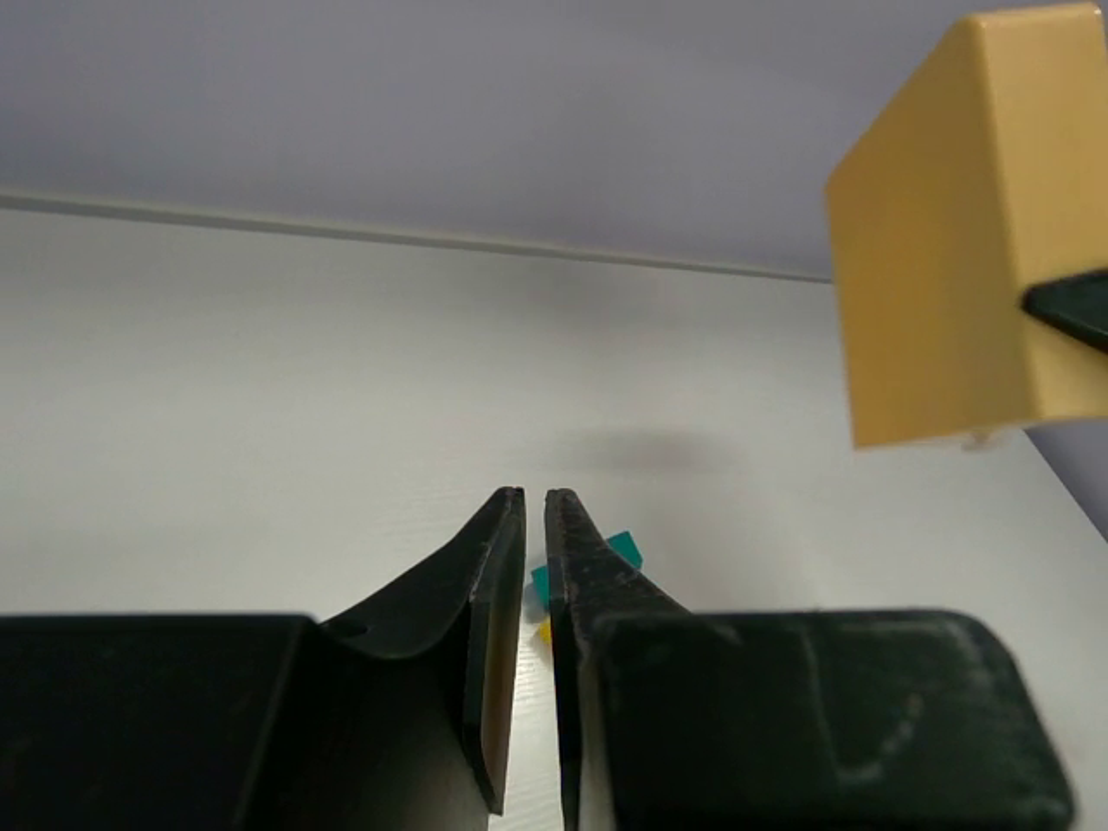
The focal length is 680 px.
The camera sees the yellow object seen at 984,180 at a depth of 0.317 m.
